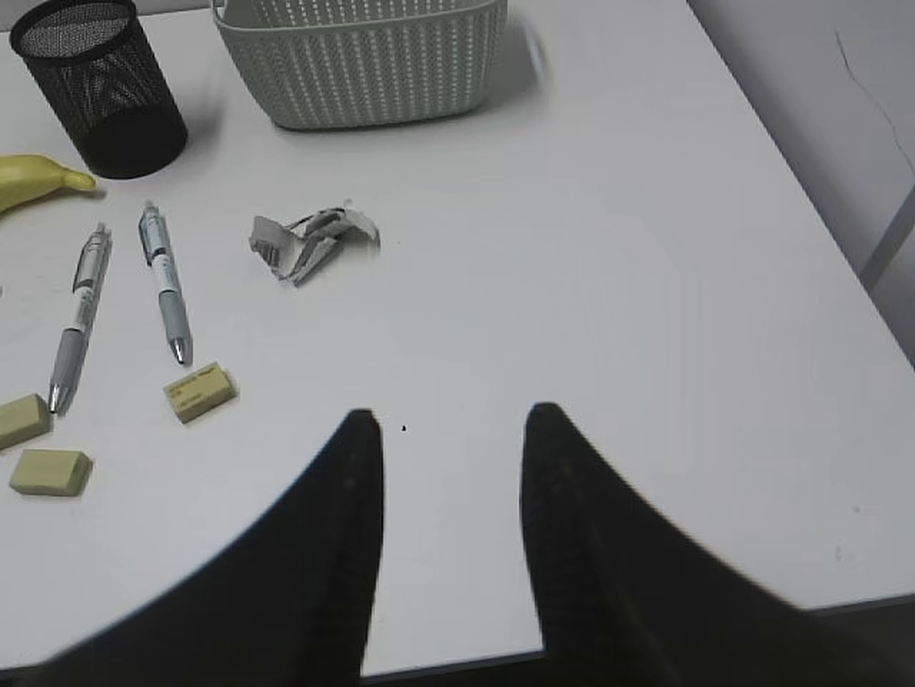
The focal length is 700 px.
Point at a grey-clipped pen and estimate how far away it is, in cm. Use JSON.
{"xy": [93, 258], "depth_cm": 45.2}
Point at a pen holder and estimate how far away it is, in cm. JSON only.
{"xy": [83, 49], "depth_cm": 47.0}
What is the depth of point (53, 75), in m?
0.44
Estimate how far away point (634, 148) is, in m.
0.50
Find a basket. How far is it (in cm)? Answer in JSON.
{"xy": [322, 63], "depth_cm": 47.0}
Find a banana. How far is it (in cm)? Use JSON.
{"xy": [30, 178], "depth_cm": 47.3}
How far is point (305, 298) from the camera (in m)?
0.43
